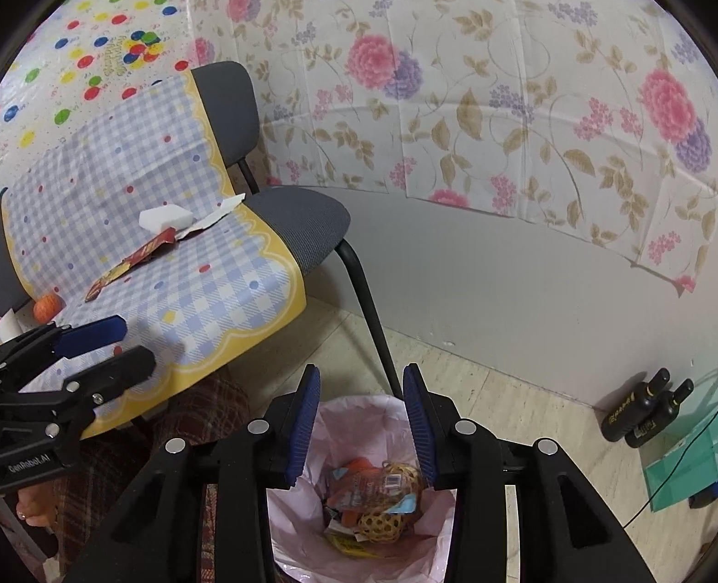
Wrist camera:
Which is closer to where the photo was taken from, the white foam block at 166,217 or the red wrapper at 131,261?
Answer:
The red wrapper is closer.
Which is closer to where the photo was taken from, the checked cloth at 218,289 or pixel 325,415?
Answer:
The checked cloth at 218,289 is closer.
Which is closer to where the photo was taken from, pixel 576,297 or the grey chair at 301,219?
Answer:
The grey chair at 301,219 is closer.
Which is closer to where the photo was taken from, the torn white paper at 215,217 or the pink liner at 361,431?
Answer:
The pink liner is closer.
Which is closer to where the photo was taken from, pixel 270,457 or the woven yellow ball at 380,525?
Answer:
Pixel 270,457 is closer.
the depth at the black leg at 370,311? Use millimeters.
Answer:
Its depth is about 406 mm.
